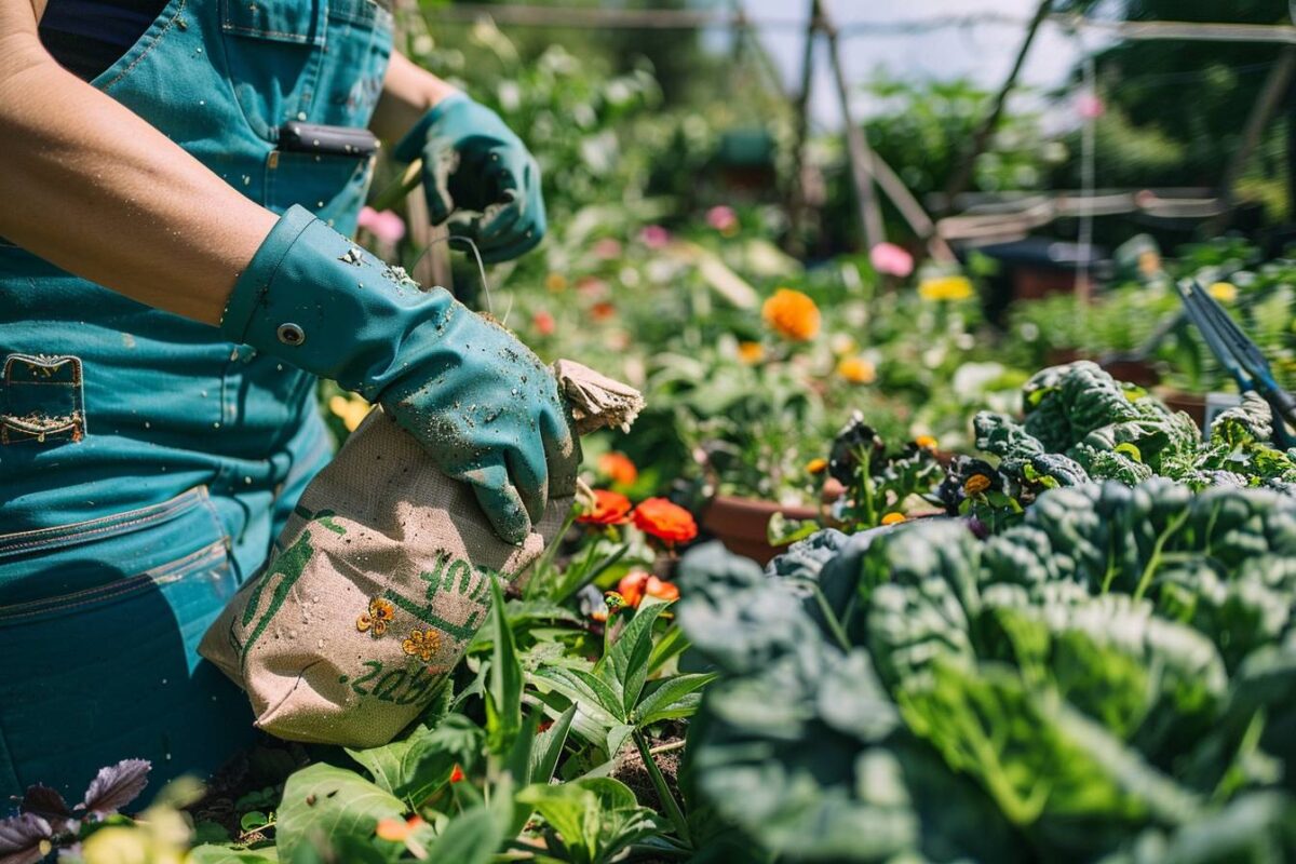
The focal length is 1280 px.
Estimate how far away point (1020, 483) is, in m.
0.900
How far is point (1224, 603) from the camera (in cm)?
65.6
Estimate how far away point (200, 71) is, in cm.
97.0
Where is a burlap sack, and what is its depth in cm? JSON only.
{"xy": [382, 582], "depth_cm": 86.7}
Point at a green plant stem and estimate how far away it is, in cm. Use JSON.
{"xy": [662, 791], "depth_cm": 85.2}
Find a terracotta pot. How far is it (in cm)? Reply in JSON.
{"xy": [747, 524], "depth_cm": 131.8}
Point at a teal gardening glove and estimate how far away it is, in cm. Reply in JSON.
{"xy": [409, 362], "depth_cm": 86.4}
